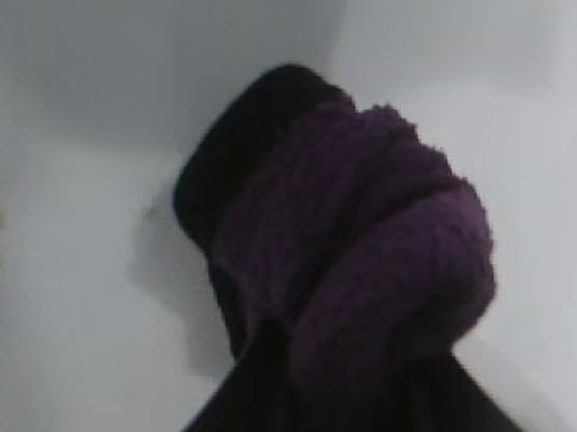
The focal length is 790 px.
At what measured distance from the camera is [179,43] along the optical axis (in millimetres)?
186

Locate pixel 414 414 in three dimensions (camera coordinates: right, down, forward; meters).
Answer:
(0.014, 0.022, 0.089)

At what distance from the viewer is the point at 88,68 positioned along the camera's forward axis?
0.635ft

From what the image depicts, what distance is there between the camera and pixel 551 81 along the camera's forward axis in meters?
0.174

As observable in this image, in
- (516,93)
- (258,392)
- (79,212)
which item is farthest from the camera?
(79,212)

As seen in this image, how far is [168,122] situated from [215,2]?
1.27 inches

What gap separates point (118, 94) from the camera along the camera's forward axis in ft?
0.638

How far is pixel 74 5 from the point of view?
18.9 cm

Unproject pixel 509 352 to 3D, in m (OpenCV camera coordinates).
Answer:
(0.055, 0.034, 0.199)

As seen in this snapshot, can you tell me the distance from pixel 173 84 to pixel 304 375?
11.0 cm

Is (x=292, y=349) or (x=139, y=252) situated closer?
(x=292, y=349)

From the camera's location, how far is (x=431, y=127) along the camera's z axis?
18.2cm

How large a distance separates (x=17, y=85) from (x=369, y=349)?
0.445 feet

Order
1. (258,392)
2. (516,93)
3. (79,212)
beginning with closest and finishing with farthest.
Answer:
(258,392) < (516,93) < (79,212)

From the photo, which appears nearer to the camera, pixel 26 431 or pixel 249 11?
pixel 249 11

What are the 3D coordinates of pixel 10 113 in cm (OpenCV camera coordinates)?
(-7.0, -2.6, 20.3)

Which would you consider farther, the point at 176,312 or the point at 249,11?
the point at 176,312

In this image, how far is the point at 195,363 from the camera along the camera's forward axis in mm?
218

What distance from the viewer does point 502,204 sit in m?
0.187

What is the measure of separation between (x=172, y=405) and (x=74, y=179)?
68 millimetres

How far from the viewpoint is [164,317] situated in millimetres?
215

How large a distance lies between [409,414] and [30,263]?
0.151 meters

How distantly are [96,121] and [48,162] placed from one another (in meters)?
0.018
